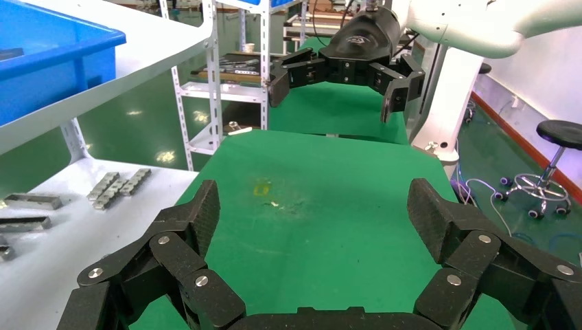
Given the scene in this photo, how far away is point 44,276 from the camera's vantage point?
54.6 centimetres

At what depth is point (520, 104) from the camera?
8.857 ft

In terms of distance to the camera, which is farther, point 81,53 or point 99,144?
point 99,144

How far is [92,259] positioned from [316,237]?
17.43 inches

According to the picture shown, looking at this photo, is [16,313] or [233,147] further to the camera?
[233,147]

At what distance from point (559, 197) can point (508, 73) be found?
146.0 centimetres

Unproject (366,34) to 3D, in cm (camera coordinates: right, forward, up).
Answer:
(8.5, 33.9, 15.3)

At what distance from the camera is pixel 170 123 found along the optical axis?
2610mm

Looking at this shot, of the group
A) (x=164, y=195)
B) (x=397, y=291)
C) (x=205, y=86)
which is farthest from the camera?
(x=205, y=86)

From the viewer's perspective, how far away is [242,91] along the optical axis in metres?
1.41

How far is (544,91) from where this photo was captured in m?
2.45

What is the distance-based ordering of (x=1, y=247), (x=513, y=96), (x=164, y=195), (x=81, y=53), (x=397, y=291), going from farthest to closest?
1. (x=513, y=96)
2. (x=164, y=195)
3. (x=1, y=247)
4. (x=397, y=291)
5. (x=81, y=53)

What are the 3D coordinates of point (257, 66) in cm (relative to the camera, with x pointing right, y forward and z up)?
(-17.8, 156.0, 53.5)

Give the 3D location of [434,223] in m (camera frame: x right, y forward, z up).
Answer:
(0.062, 0.130, -0.024)

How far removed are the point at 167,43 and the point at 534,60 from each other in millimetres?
3188

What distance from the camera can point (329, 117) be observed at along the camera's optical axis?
1.33 m

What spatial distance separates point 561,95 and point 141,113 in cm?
348.8

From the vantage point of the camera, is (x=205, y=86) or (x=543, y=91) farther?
(x=543, y=91)

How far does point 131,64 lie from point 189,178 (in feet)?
1.37

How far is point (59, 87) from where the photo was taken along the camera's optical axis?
32.5 centimetres

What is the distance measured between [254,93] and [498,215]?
1.69 metres

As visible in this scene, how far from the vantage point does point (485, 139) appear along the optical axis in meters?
2.75

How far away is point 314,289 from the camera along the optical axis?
0.46 metres
